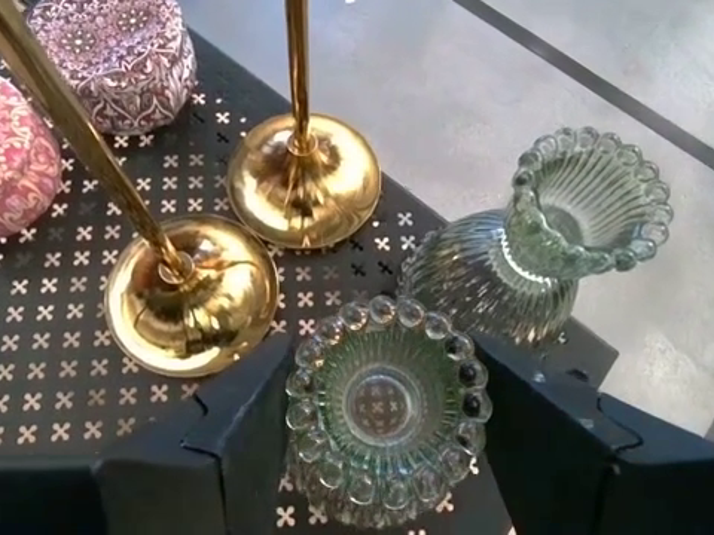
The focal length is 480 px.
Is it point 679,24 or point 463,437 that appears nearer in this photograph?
point 463,437

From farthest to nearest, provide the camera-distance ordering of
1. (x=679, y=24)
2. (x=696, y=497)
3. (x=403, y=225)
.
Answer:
(x=679, y=24)
(x=403, y=225)
(x=696, y=497)

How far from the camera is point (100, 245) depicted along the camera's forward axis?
0.196m

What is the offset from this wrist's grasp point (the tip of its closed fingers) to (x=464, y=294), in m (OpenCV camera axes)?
(0.026, -0.010, 0.042)

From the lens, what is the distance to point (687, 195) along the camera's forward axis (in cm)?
139.4

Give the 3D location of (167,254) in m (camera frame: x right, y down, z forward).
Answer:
(-0.061, -0.004, 0.154)

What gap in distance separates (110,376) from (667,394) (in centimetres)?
132.4

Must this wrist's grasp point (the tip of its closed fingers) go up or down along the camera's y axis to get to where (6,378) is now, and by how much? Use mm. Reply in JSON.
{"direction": "down", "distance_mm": 23}

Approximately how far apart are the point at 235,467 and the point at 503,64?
4.555 feet

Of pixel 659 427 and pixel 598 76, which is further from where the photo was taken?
pixel 598 76

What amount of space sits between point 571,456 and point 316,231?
0.147 m

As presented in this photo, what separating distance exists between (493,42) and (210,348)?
4.436 feet

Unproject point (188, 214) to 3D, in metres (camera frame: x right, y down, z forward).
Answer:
(-0.073, -0.023, 0.205)

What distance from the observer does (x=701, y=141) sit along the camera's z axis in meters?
1.512

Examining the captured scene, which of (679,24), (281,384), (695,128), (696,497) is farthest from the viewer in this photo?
(679,24)

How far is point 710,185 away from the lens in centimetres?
141.3

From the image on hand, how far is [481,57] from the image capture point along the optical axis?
4.170 feet

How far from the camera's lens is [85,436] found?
0.170 metres

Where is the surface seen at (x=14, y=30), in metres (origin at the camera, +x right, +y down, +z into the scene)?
(-0.052, -0.036, 0.071)

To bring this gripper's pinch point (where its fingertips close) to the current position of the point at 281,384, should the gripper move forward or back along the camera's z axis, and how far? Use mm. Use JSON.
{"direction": "back", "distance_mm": 21}

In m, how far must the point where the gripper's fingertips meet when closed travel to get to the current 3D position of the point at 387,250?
0.102

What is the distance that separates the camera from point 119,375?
0.585ft

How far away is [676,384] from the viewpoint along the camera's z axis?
1.181 metres

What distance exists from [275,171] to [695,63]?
6.643 feet

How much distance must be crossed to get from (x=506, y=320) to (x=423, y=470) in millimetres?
73

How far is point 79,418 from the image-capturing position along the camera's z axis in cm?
17.1

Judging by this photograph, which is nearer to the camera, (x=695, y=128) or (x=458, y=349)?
(x=458, y=349)
